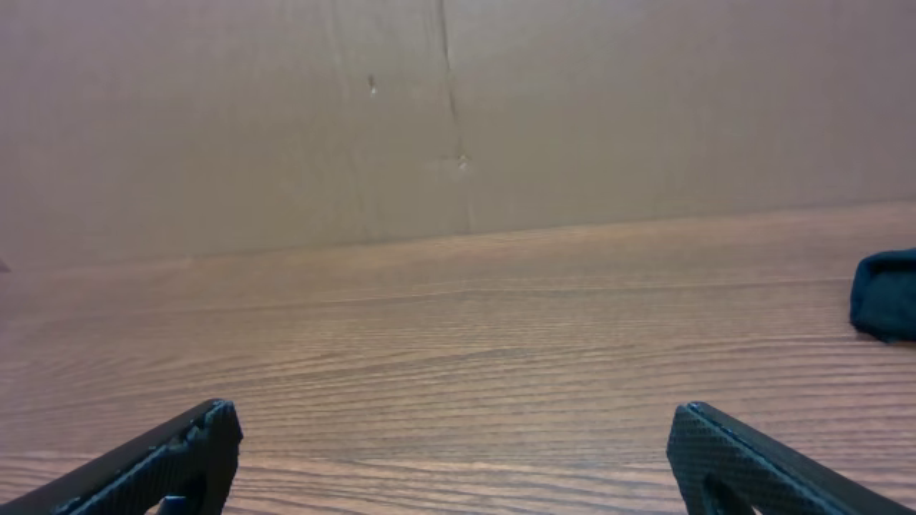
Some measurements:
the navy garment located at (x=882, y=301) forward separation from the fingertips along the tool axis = 23 centimetres
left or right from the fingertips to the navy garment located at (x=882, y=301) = right
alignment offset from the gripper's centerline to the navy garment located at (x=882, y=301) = right by 32 centimetres; down by 10 centimetres
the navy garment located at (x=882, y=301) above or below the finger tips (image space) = above
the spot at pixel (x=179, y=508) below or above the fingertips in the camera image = below
